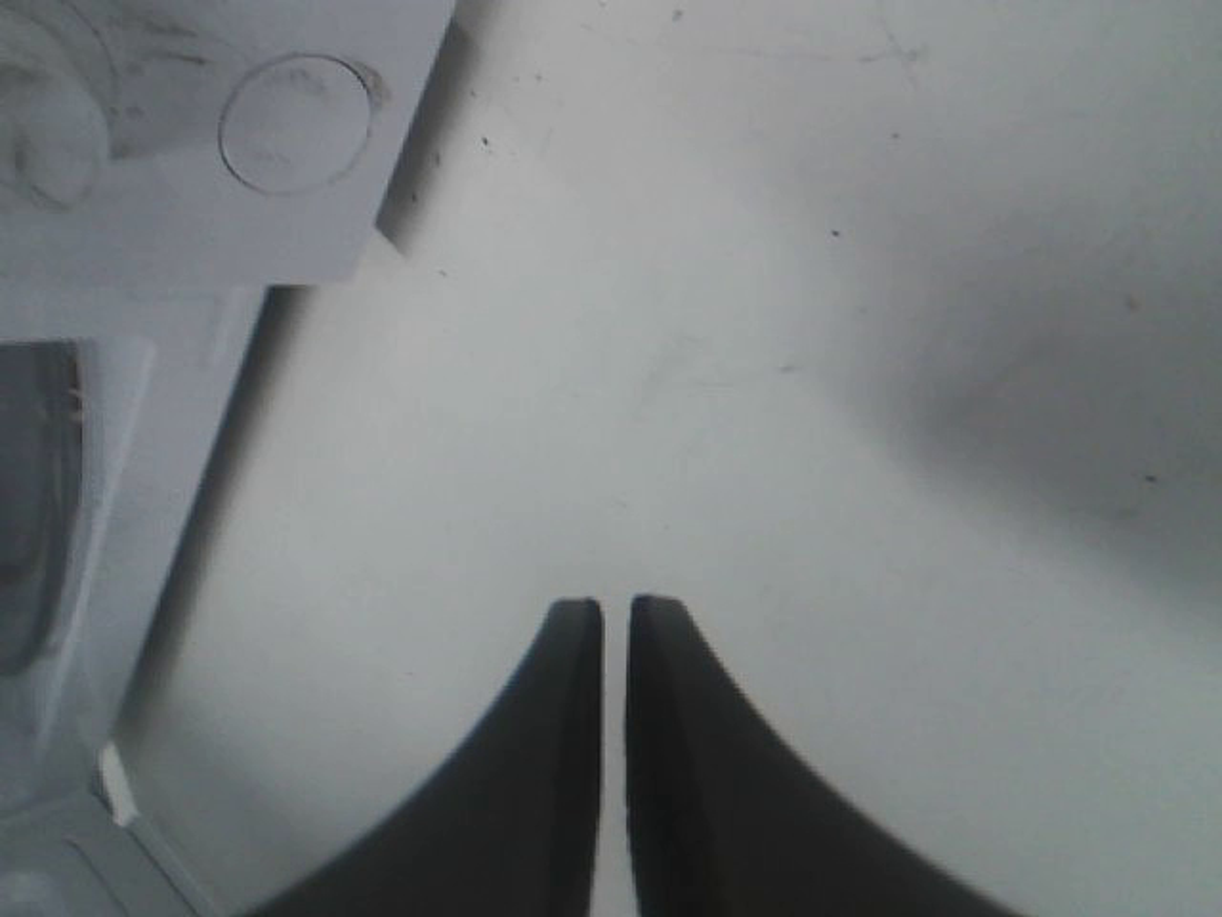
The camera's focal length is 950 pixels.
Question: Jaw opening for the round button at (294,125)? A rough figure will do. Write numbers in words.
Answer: three centimetres

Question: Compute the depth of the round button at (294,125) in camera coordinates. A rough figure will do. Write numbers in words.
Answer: twenty-one centimetres

